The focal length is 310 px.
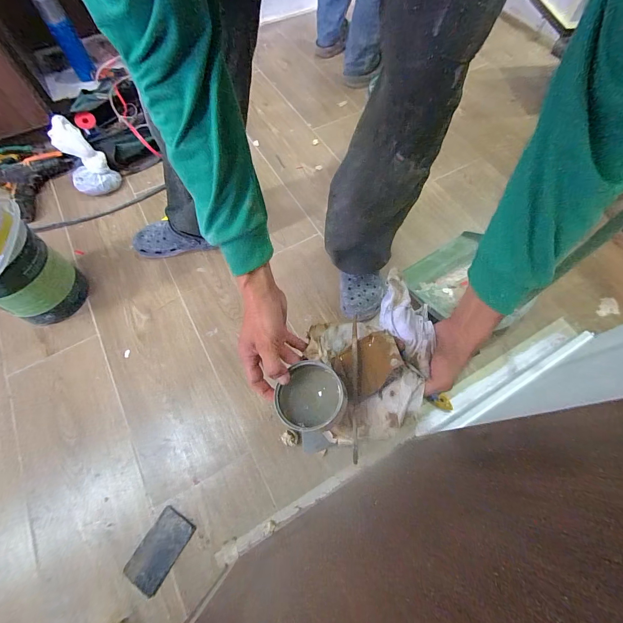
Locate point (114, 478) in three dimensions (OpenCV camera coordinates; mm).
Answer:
(-390, 331, 609)

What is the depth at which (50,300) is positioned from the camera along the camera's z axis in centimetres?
67.7

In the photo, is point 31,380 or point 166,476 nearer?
point 166,476

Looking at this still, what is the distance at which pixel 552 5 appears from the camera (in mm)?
972

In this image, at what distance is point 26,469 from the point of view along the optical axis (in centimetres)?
61.5

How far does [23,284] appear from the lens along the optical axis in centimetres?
61.5

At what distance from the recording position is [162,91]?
0.274 metres

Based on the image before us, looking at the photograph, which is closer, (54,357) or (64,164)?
(54,357)

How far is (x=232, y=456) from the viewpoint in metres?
0.632

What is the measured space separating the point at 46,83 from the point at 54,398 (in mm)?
1025

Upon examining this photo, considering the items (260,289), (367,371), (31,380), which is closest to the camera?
(260,289)

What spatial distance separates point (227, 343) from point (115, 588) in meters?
0.470

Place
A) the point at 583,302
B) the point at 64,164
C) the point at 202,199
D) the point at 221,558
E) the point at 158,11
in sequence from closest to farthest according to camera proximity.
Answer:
the point at 158,11
the point at 202,199
the point at 221,558
the point at 583,302
the point at 64,164

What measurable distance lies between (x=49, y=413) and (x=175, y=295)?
14.19 inches

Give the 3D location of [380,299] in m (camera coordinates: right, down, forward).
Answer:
(0.165, -0.030, 0.743)

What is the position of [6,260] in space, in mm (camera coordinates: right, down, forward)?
(-566, -95, 573)

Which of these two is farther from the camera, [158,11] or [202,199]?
[202,199]

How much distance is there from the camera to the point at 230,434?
64.9 centimetres

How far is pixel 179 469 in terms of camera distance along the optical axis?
0.617m

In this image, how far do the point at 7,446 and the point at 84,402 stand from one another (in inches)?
6.17

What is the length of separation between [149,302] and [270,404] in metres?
0.405

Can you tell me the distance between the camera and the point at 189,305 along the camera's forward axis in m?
0.771

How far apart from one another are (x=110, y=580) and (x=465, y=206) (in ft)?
3.936
